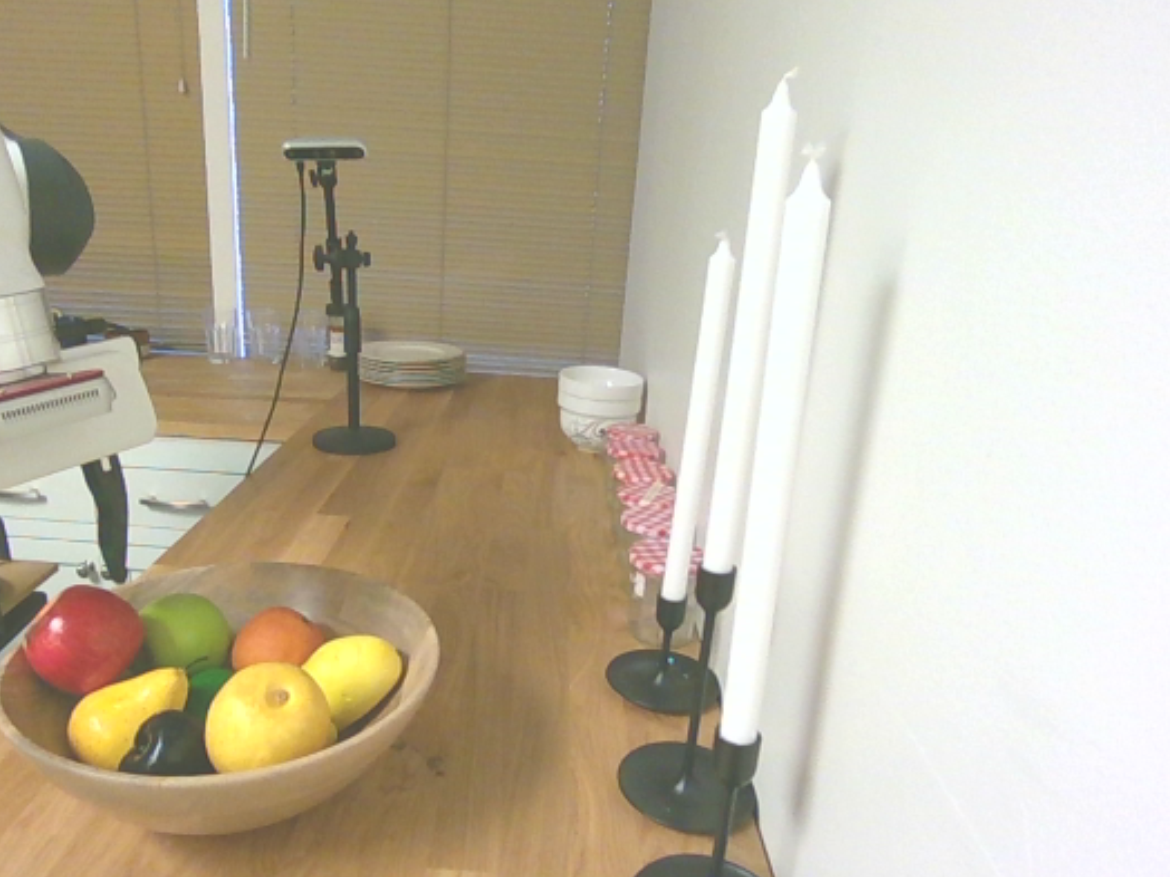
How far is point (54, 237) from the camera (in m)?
0.63
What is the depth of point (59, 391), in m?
0.60
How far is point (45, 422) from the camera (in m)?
0.59
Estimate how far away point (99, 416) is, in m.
0.62
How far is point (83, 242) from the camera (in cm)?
65.7
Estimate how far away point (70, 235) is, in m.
0.64
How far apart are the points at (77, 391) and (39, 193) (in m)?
0.15
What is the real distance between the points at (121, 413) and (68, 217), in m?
0.15
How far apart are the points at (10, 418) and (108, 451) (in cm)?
7.1
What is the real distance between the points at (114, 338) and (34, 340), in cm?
8.4
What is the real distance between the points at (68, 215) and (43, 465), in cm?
18.6
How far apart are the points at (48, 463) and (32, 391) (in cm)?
5.3
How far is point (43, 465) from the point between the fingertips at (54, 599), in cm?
10.4
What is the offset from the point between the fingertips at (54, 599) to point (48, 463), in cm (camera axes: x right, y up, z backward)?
1.4, 9.8, 3.7
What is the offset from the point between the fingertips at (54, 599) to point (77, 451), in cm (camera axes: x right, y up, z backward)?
2.6, 10.6, 2.2
